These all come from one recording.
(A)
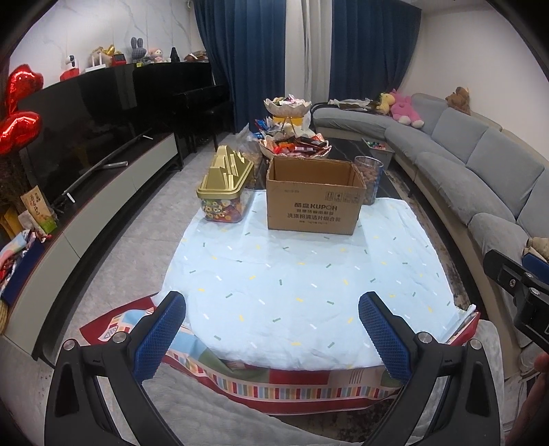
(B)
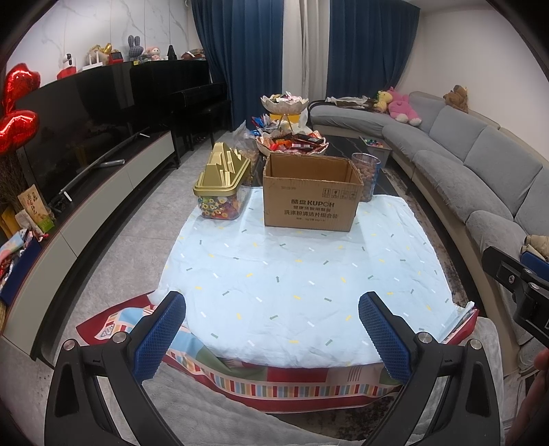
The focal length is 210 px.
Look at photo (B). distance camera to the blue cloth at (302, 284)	0.43 m
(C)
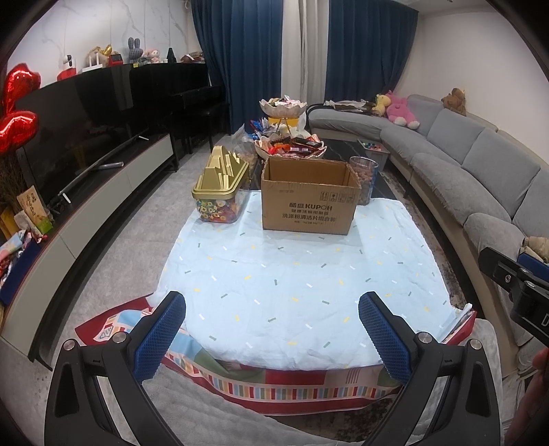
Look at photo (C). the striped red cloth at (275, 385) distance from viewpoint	0.37 m
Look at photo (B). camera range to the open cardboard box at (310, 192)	0.47 m
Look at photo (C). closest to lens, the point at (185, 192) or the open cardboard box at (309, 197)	the open cardboard box at (309, 197)
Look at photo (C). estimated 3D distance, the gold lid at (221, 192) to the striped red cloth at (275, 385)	0.48 m
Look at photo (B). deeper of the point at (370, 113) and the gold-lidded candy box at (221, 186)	the point at (370, 113)
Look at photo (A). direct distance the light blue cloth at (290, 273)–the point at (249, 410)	0.30 m
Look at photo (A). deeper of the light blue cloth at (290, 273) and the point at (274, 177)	the point at (274, 177)
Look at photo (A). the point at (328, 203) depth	0.48 m
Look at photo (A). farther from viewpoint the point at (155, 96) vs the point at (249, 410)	the point at (155, 96)
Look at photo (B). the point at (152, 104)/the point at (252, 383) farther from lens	the point at (152, 104)
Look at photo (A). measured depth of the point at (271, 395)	0.35 m
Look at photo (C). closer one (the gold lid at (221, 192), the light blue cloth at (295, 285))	the light blue cloth
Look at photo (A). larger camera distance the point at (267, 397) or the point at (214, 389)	the point at (267, 397)
